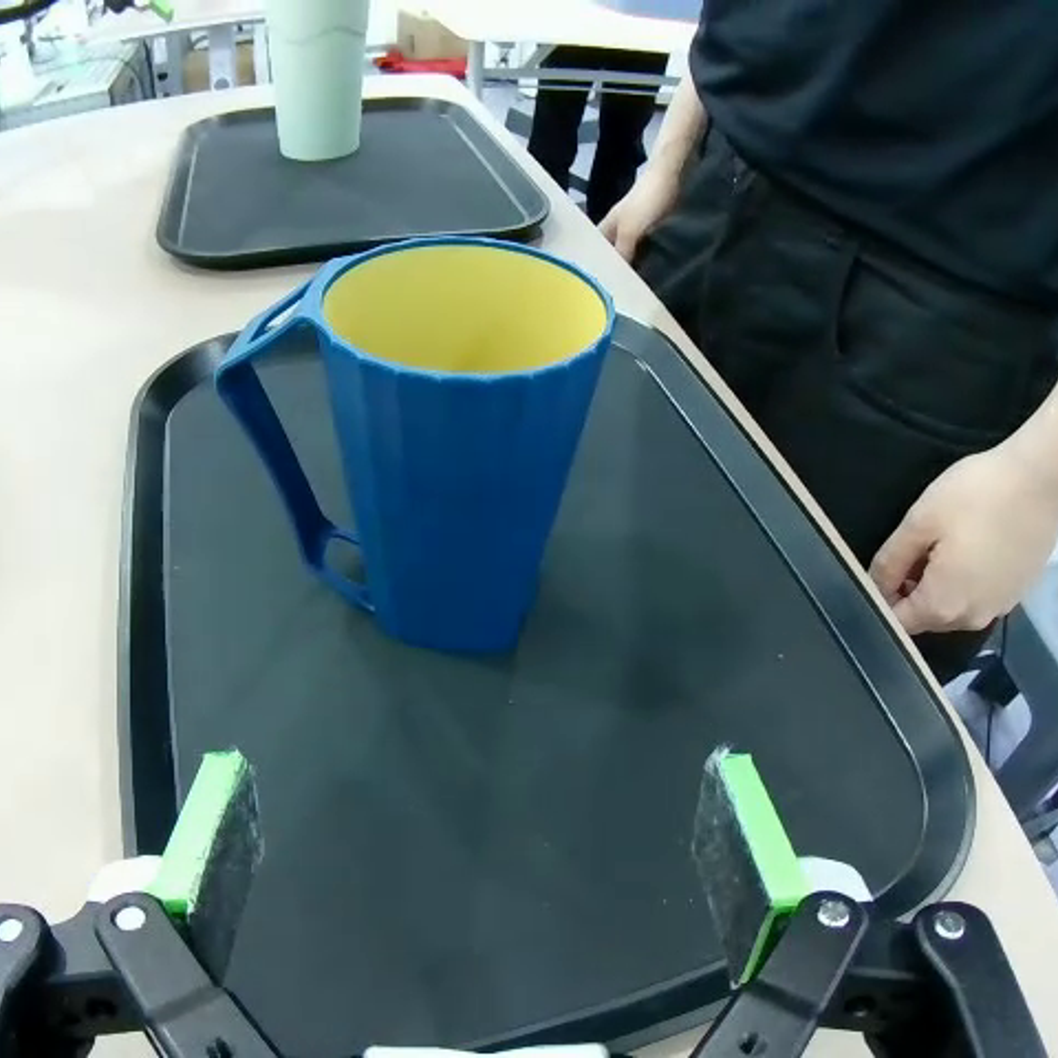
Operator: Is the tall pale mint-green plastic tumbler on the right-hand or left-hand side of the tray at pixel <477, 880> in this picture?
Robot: left
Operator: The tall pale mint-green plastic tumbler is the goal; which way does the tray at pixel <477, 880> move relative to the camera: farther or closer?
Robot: farther
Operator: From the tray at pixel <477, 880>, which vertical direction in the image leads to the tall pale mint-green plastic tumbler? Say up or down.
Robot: up
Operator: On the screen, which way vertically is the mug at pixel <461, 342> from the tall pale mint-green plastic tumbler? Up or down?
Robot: down
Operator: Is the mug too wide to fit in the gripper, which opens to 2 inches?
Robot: yep
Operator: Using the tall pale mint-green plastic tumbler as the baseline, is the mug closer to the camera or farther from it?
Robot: closer
